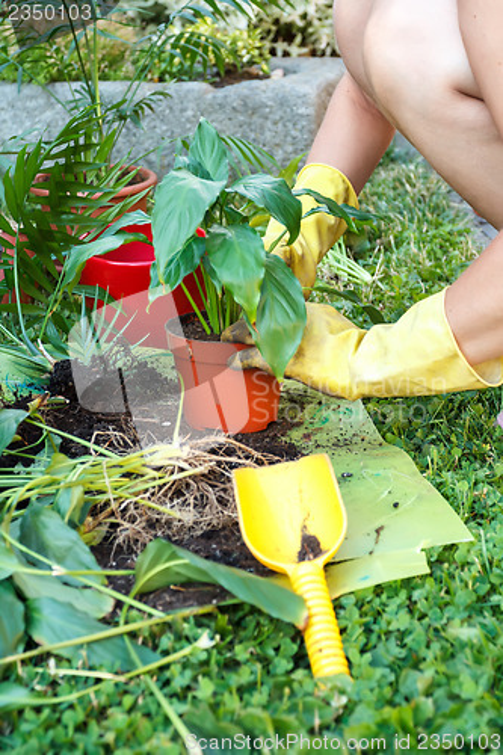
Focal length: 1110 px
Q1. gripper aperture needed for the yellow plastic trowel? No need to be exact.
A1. 8 cm

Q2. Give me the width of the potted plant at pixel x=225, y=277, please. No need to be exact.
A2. 18 cm

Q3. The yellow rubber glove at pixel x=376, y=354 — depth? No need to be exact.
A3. 106 cm

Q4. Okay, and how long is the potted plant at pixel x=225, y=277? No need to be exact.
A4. 28 cm

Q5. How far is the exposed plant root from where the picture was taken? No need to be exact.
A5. 101 cm

